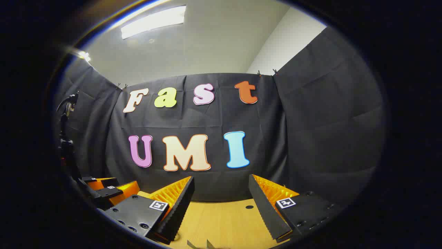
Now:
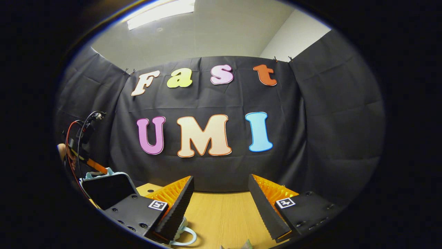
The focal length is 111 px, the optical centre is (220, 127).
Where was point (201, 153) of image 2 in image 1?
[184, 168]
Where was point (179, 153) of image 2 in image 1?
[165, 167]
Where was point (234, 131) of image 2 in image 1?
[212, 150]
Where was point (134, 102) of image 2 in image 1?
[126, 119]
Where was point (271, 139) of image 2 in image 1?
[248, 156]
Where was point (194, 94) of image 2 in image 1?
[178, 114]
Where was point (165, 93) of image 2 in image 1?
[152, 112]
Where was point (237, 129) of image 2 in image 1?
[216, 147]
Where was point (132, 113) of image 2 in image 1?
[124, 129]
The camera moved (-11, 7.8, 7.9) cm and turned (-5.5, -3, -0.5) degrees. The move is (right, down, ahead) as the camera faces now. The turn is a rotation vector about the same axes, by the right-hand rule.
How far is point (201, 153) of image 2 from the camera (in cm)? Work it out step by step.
Match in image 1: (184, 168)
Lens distortion: too large to triangulate
Estimated depth ≈ 72.1 cm
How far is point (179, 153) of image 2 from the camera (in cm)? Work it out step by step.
Match in image 1: (165, 167)
Lens distortion: too large to triangulate
Estimated depth ≈ 70.8 cm
